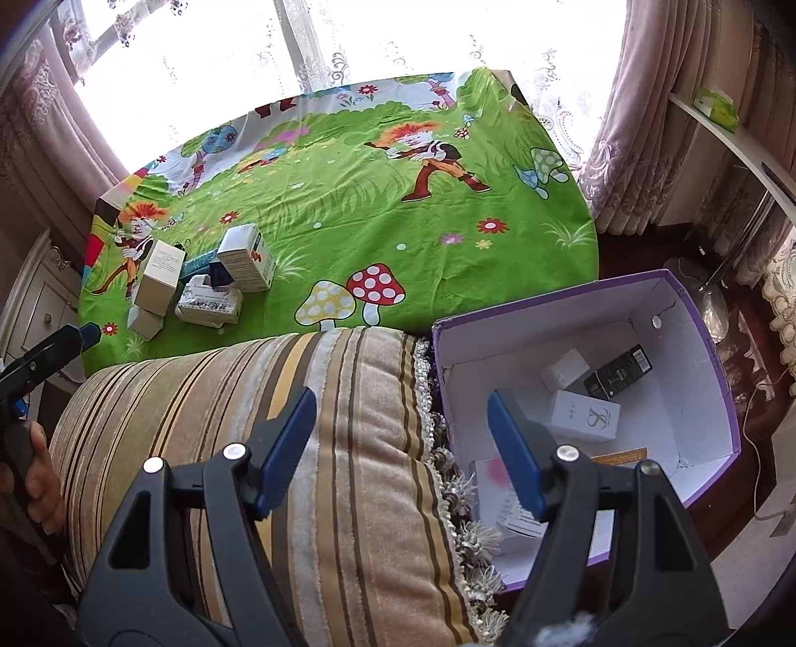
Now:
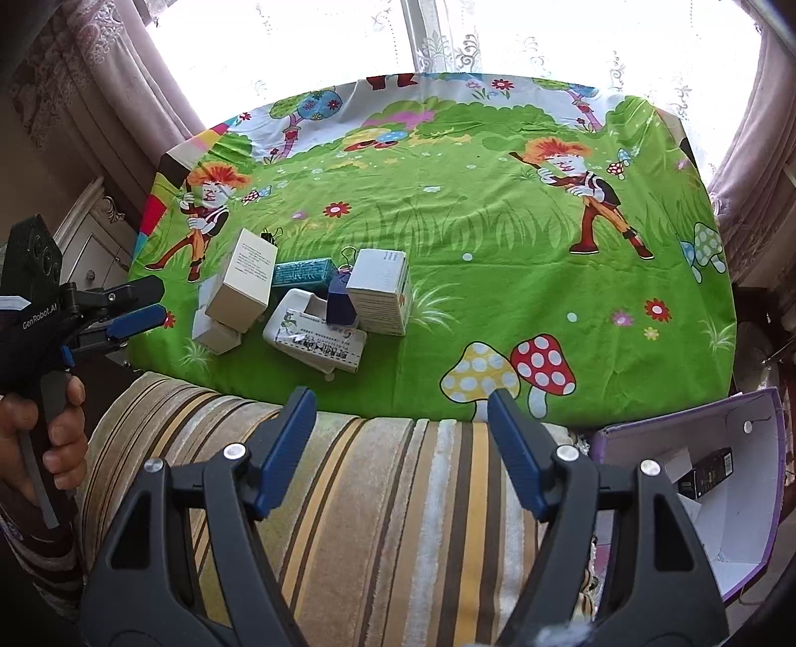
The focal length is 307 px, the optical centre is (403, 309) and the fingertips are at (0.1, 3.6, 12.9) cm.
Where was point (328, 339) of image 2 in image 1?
[213, 298]
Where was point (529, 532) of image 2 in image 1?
[331, 383]
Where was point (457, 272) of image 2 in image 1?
[310, 237]
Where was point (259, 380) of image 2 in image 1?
[174, 348]
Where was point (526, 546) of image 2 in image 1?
[326, 394]
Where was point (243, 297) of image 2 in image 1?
[157, 283]
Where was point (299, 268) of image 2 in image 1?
[198, 260]
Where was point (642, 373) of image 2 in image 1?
[475, 275]
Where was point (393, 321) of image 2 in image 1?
[255, 276]
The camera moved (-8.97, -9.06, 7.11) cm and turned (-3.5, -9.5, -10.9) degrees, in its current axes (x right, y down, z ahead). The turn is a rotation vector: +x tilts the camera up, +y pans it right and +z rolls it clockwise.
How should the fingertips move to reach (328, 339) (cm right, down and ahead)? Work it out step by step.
Match in image 1: (213, 298)
Lens distortion: too large to triangulate
Depth: about 25.0 cm
Right of the camera: about -6.3 cm
Down from the camera: about 2.5 cm
From the fingertips = (right, down, depth) - fingertips = (-6.3, 2.5, 25.0) - (0.1, 3.6, 12.9) = (-6.4, -1.1, 12.1) cm
Between the fingers? no
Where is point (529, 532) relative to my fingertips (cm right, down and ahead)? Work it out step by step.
Match in image 1: (331, 383)
Lens distortion: too large to triangulate
Depth: about 12.2 cm
Right of the camera: about 6.8 cm
Down from the camera: about 12.0 cm
From the fingertips = (right, down, depth) - fingertips = (6.8, 12.0, 12.2) - (0.1, 3.6, 12.9) = (6.7, 8.4, -0.7) cm
Between the fingers? no
